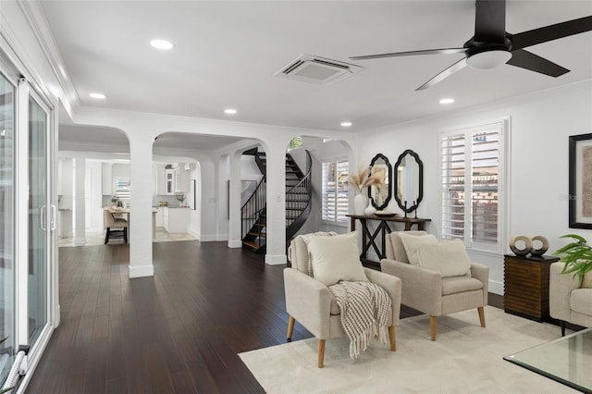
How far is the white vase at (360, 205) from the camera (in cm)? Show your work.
Edge pixels: (360, 193), (360, 214)
Actual size ≈ 39.2 cm
Size in the image = 214 − 193 = 21 px
Focal length ≈ 370 px
Distance from the camera = focal length × actual size ÷ size in the image = 370 × 39.2 ÷ 21 = 690.7 cm
